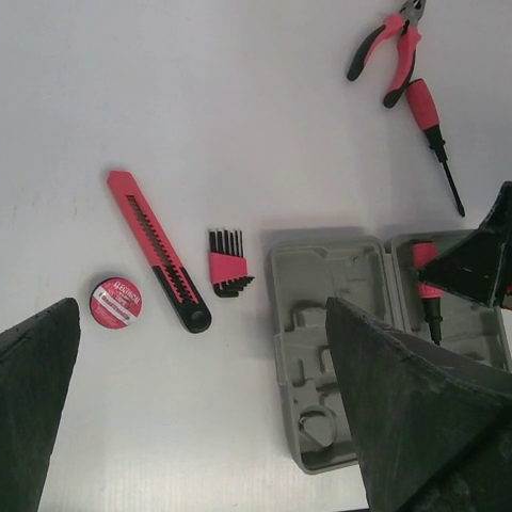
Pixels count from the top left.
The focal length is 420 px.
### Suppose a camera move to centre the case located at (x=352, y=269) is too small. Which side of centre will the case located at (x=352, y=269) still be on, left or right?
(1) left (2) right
(2) right

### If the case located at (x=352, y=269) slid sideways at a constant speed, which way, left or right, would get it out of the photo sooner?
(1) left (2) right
(2) right

